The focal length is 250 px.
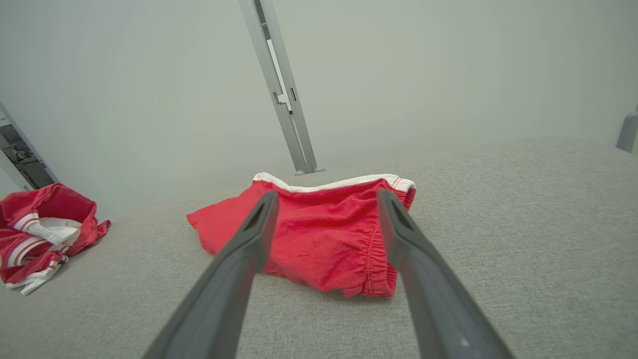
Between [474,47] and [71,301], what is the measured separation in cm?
95.0

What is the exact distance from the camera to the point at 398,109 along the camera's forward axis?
2.333 feet

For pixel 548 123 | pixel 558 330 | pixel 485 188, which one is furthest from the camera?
pixel 548 123

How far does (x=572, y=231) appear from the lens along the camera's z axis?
0.749 feet

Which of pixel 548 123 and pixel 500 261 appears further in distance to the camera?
pixel 548 123

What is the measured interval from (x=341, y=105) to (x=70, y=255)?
0.697m

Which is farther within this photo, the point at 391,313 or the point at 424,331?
the point at 391,313

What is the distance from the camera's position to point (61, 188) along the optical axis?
0.439 meters

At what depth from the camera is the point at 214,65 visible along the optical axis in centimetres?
70.5

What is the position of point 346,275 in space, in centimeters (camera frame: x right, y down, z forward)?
(2.4, 8.2, 21.0)

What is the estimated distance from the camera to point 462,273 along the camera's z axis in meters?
0.220

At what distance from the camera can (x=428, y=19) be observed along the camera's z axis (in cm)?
59.9

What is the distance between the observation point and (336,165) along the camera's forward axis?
81.8cm

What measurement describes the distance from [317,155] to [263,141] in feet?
0.591

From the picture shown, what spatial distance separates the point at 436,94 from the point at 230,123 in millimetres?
624

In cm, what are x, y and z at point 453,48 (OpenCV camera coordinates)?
(35.1, -33.9, 62.4)

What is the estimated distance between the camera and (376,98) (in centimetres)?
70.4

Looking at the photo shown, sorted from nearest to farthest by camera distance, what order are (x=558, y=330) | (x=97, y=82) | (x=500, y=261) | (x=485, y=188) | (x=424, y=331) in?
1. (x=424, y=331)
2. (x=558, y=330)
3. (x=500, y=261)
4. (x=485, y=188)
5. (x=97, y=82)

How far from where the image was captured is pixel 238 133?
2.619 feet

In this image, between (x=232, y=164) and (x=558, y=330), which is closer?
(x=558, y=330)

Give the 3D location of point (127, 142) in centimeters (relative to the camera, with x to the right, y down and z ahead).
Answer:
(-66.9, -13.0, 84.5)

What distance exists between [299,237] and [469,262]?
6.42 inches

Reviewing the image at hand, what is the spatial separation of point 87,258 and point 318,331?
0.450m
